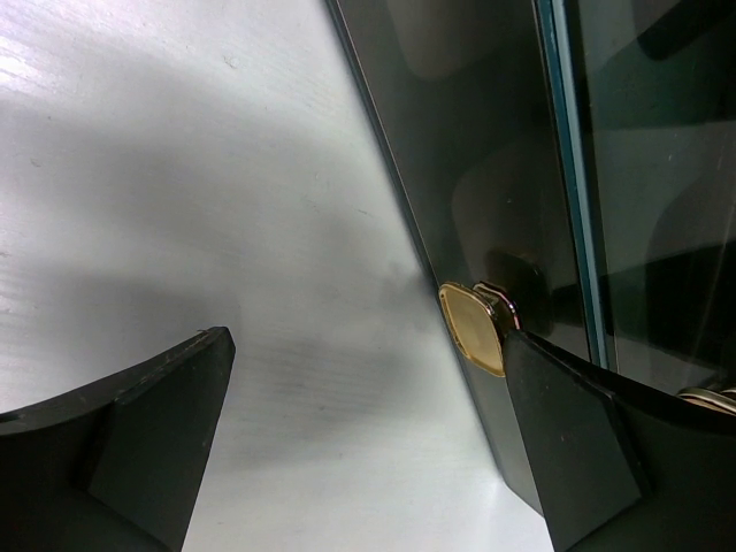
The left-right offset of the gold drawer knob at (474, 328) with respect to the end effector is 1.5in right.
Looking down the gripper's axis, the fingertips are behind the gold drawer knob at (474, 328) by 0.3in.
